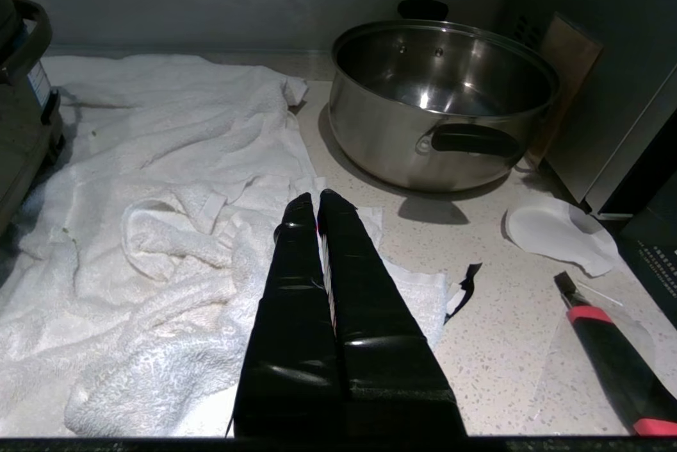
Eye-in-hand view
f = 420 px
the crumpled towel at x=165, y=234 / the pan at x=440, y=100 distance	38.2 cm
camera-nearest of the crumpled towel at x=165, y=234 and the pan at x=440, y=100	the crumpled towel
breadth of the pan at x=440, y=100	20.5 cm
